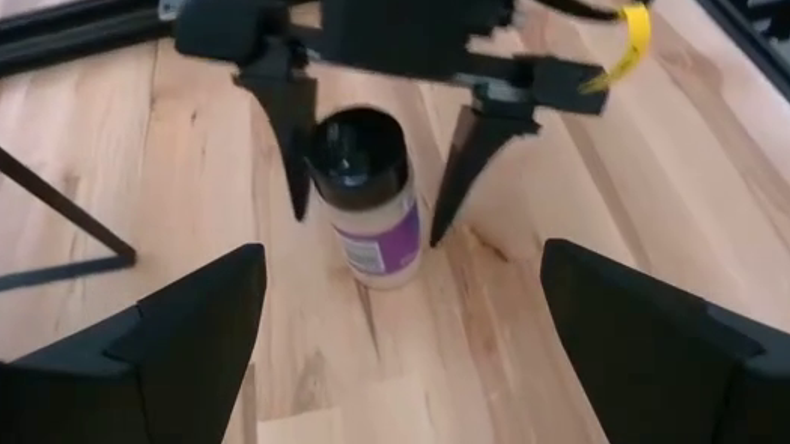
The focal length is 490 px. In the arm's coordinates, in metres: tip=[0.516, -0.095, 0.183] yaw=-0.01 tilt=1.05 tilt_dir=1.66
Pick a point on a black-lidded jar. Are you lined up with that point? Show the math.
Black-lidded jar: at (360, 169)
Where the gripper would land if lowered vertically: (446, 437)
Gap right in the image ≈ -0.023 m
Gap up in the image ≈ 0.079 m
Image right, in the arm's axes = (cos(yaw), sin(yaw)) = (cos(-0.01), sin(-0.01)) = (1.000, -0.010)
Image up, in the arm's axes = (-sin(yaw), cos(yaw)) = (0.010, 1.000)
Move = gap right × image right + gap up × image up = -0.023 × (1.000, -0.010) + 0.079 × (0.010, 1.000) = (-0.022, 0.079) m
Goal = tip + move = (0.516, -0.095) + (-0.022, 0.079) = (0.494, -0.016) m
Length of the move = √((-0.022)² + 0.079²) = 0.082 m
Lined up (within 0.02 m)? 0.082 ≥ 0.02, so no
